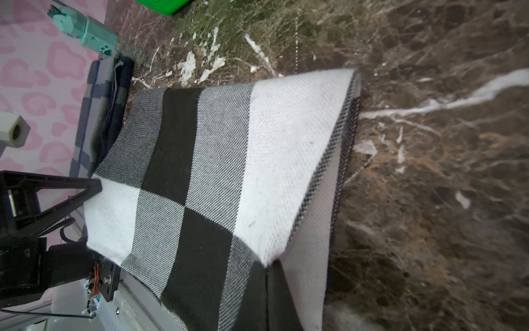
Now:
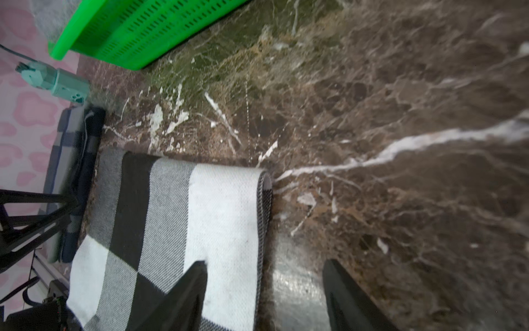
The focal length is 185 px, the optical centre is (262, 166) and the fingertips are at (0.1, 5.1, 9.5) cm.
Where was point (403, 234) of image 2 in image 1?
[496, 187]
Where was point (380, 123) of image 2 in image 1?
[480, 54]
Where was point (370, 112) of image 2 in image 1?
[466, 42]
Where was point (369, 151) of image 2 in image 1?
[459, 90]
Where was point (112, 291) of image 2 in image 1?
[150, 229]
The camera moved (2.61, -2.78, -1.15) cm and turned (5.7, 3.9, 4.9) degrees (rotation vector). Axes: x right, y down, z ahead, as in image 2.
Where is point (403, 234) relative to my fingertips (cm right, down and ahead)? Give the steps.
Match in image 1: (496, 187)
Lens distortion: small
Corrected for the turn = (496, 187) rotated by (-5.7, -3.9, -4.9) degrees = (470, 185)
Shift in x = 470 - 403 = 67 px
Pixels from centre = 470 - 262 = 208 px
Depth = (focal length * move right - pixels from centre * move ahead) / shift = (185 * 2.61 - 208 * (-1.15)) / 67 = (482.85 - (-239.2)) / 67 = 722.05 / 67 = 10.8 cm
Right of the camera ~ 8.3 cm
Down from the camera ~ 3.7 cm
Offset = (right, down, depth) - fingertips = (8.3, 3.7, 10.8) - (0.1, 5.1, 9.5) = (8.2, -1.4, 1.3) cm
Is that point where the fingertips would close? no
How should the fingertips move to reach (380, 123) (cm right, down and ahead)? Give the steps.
Match in image 1: (480, 54)
Lens distortion: small
Corrected for the turn = (480, 54) rotated by (-5.7, -3.9, -4.9) degrees = (434, 69)
Shift in x = 434 - 380 = 54 px
Pixels from centre = 434 - 262 = 172 px
Depth = (focal length * move right - pixels from centre * move ahead) / shift = (185 * 2.61 - 172 * (-1.15)) / 54 = (482.85 - (-197.8)) / 54 = 680.65 / 54 = 12.6 cm
Right of the camera ~ 8.1 cm
Down from the camera ~ -2.7 cm
Offset = (right, down, depth) - fingertips = (8.1, -2.7, 12.6) - (0.1, 5.1, 9.5) = (8.0, -7.8, 3.1) cm
Is that point where the fingertips would close? no
